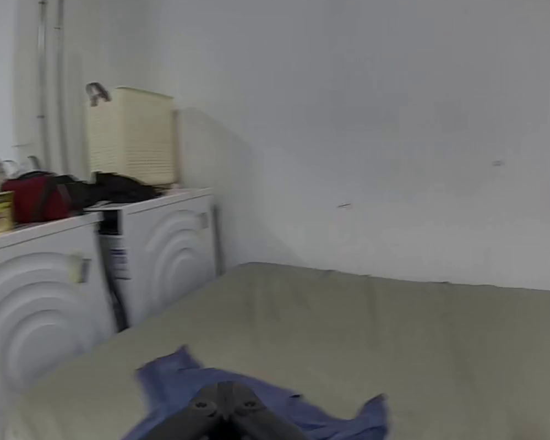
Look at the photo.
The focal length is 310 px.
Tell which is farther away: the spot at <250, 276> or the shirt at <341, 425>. the spot at <250, 276>
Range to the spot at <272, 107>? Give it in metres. 1.359 m
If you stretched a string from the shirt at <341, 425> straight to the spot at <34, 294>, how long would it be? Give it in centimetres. 76.9 cm
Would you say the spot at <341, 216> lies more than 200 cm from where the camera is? no
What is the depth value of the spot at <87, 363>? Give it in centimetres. 61.1 cm
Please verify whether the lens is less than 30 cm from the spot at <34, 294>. no
